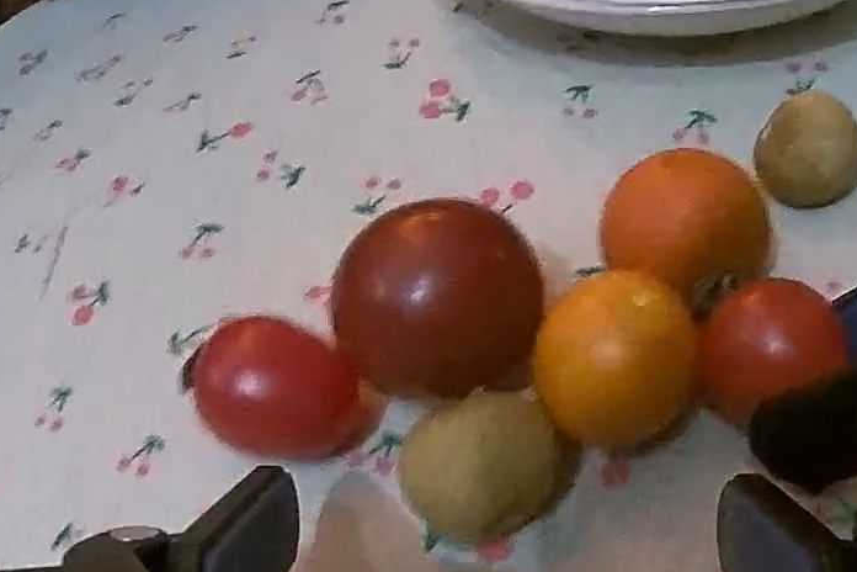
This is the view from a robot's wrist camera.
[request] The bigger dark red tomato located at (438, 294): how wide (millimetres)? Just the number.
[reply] 40
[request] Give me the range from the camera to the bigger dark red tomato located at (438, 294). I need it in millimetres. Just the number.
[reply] 165
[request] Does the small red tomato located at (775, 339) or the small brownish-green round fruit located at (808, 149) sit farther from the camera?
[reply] small brownish-green round fruit
